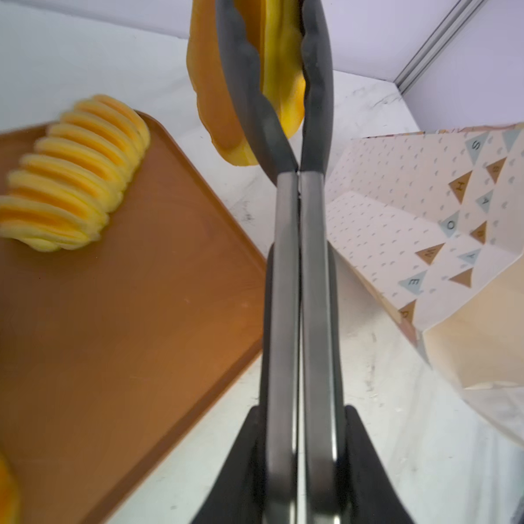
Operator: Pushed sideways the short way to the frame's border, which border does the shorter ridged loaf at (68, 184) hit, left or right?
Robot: left
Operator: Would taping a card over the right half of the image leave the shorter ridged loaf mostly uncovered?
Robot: yes
